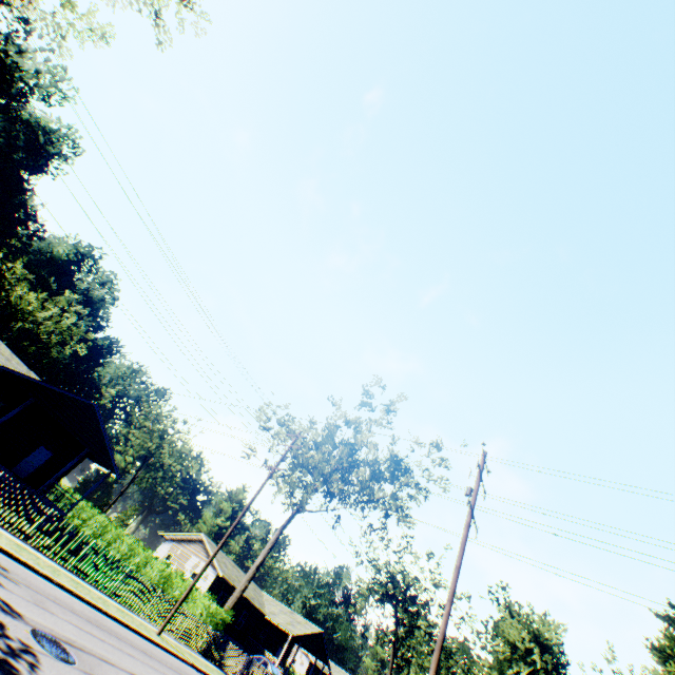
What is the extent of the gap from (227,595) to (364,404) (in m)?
27.2

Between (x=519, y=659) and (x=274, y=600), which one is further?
(x=274, y=600)

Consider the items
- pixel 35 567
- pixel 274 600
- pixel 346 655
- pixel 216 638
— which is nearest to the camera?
pixel 35 567

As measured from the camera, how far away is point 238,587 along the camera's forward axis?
948 inches

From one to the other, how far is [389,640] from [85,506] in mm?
42786

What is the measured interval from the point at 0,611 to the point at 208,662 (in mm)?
17374

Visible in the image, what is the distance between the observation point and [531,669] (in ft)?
32.3

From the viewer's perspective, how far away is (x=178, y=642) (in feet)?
57.2

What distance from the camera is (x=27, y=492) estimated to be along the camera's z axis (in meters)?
13.3

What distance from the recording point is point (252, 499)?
19.6m

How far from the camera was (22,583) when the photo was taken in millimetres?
8875

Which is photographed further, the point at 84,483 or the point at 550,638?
the point at 84,483

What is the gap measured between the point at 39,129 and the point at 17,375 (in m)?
50.7

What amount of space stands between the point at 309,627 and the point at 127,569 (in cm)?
3402

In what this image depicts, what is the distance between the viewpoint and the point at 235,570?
40.7m

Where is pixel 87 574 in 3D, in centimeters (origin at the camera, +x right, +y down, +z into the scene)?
(-1107, 1047, 1492)

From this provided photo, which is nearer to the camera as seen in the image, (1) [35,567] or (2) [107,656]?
(2) [107,656]

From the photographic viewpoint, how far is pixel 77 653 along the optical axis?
24.1ft

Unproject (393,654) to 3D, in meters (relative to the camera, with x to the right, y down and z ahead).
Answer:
(7.58, 42.55, 45.31)

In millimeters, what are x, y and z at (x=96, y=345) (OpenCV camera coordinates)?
(-48824, 1603, 68375)

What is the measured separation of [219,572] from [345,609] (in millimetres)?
61969

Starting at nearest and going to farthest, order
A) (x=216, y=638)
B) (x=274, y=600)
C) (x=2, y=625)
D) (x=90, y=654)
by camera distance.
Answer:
(x=2, y=625), (x=90, y=654), (x=216, y=638), (x=274, y=600)

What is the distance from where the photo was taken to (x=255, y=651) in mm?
39344
